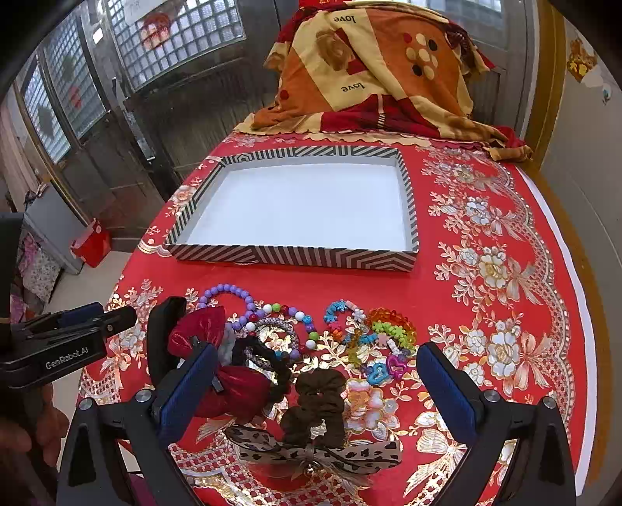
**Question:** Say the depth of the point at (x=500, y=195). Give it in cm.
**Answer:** approx. 31.4 cm

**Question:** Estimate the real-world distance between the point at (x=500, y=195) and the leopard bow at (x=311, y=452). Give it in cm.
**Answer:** approx. 46.7 cm

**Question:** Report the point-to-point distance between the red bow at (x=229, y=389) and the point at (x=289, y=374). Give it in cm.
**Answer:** approx. 5.7 cm

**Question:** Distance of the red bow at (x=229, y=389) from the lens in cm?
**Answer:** approx. 17.3 cm

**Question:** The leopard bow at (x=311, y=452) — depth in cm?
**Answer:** approx. 15.7 cm

